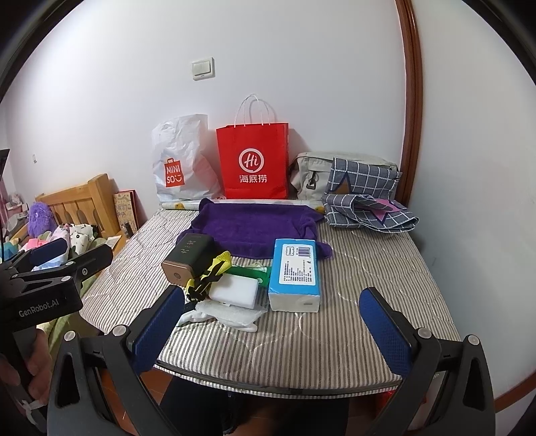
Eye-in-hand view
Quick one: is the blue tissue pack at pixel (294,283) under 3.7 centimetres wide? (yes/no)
No.
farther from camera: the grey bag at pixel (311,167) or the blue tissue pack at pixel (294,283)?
The grey bag.
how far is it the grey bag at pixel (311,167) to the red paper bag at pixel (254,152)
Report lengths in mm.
198 millimetres.
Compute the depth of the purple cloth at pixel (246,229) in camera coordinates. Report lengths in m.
0.594 metres.
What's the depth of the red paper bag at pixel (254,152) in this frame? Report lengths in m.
0.644 metres.
